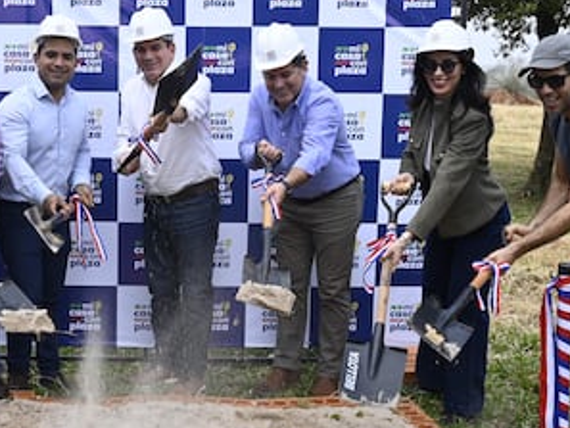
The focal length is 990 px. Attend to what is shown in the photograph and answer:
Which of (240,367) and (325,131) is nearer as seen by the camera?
(325,131)

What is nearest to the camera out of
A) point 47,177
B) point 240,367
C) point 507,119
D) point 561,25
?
point 47,177

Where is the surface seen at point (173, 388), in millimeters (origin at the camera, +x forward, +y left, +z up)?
(5019, 571, -897)

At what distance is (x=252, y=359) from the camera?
563 cm

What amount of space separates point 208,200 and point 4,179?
997mm

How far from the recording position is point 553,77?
3.96 m

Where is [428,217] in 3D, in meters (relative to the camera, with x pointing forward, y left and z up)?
(4.50, -0.62, -0.02)

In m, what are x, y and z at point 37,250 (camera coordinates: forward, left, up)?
(4.79, 1.22, -0.18)

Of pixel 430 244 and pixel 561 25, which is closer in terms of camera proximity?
pixel 430 244

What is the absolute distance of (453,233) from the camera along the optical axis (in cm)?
470

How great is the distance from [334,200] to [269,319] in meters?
0.96

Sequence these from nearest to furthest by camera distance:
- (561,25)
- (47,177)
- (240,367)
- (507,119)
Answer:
(47,177) < (240,367) < (561,25) < (507,119)

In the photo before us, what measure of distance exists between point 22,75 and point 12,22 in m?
0.28

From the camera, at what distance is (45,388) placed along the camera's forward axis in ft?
16.0

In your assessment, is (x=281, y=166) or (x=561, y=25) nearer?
(x=281, y=166)

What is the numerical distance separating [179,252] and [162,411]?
84cm

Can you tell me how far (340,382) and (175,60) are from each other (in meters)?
1.83

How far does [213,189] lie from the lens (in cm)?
490

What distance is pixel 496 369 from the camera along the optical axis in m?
5.78

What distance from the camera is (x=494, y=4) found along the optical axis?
12709 millimetres

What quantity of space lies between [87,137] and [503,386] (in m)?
2.57

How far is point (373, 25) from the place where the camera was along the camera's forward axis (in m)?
5.47

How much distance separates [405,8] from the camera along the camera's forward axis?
5.49 metres
